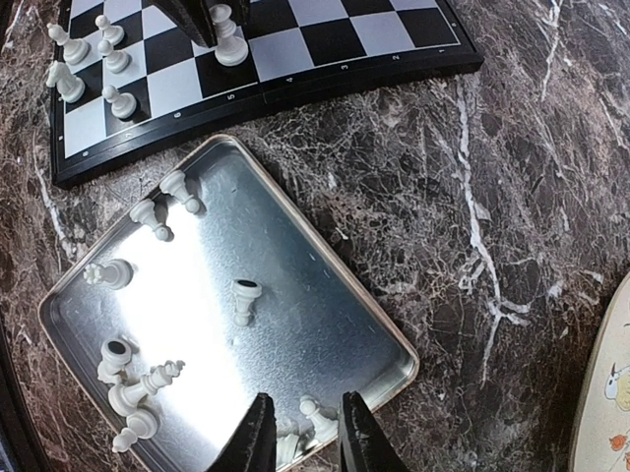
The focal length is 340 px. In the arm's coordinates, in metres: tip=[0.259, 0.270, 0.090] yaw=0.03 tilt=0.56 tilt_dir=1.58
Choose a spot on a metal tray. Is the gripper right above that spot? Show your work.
Metal tray: at (320, 339)
Where the gripper would land: (306, 352)
Error right in the image ≈ 0.008 m
Error up in the image ≈ 0.007 m
Image right, in the arm's axes = (cos(yaw), sin(yaw)) = (cos(0.03), sin(0.03)) = (1.000, 0.030)
Image up, in the arm's axes = (-sin(yaw), cos(yaw)) = (-0.030, 1.000)
Move = error right × image right + error up × image up = 0.008 × (1.000, 0.030) + 0.007 × (-0.030, 1.000) = (0.008, 0.007) m
Goal = tip + move = (0.259, 0.270) + (0.008, 0.007) = (0.267, 0.277) m
Distance to move = √(0.008² + 0.007²) = 0.011 m
Lined up (within 0.02 m)? 0.011 < 0.02, so yes
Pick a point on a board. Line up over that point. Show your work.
Board: at (320, 49)
Where the gripper would land: (306, 352)
Error right in the image ≈ 0.010 m
Error up in the image ≈ 0.167 m
Image right, in the arm's axes = (cos(yaw), sin(yaw)) = (cos(0.03), sin(0.03)) = (1.000, 0.030)
Image up, in the arm's axes = (-sin(yaw), cos(yaw)) = (-0.030, 1.000)
Move = error right × image right + error up × image up = 0.010 × (1.000, 0.030) + 0.167 × (-0.030, 1.000) = (0.005, 0.167) m
Goal = tip + move = (0.259, 0.270) + (0.005, 0.167) = (0.264, 0.437) m
Distance to move = √(0.005² + 0.167²) = 0.167 m
Already lined up (within 0.02 m)? 0.167 ≥ 0.02, so no
